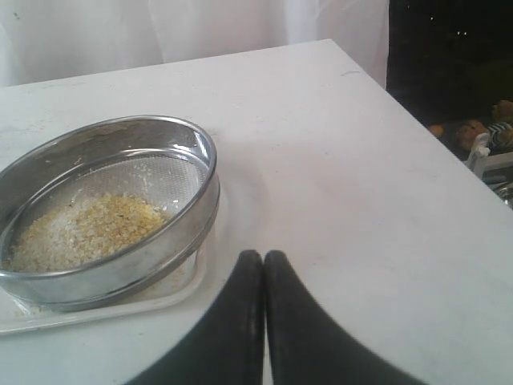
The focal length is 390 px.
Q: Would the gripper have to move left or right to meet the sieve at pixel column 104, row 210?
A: Left
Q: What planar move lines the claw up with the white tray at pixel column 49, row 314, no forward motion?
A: 15 cm left, 13 cm down
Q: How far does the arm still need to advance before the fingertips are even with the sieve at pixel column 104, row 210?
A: 23 cm
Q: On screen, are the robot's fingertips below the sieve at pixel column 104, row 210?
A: Yes
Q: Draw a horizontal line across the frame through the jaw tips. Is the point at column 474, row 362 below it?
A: Yes
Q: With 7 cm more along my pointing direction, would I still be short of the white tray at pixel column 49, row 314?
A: Yes
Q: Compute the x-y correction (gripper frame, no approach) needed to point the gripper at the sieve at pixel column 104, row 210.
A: 14 cm left, 8 cm down
